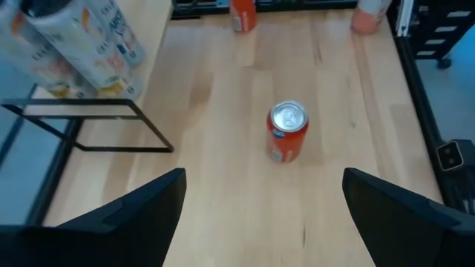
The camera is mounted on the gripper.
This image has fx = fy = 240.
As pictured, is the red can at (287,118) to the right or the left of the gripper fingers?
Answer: right
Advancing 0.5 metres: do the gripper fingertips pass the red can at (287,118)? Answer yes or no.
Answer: yes
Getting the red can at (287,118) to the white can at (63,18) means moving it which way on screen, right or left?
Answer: left
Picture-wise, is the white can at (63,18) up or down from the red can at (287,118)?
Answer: up
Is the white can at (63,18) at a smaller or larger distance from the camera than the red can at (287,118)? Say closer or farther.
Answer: closer
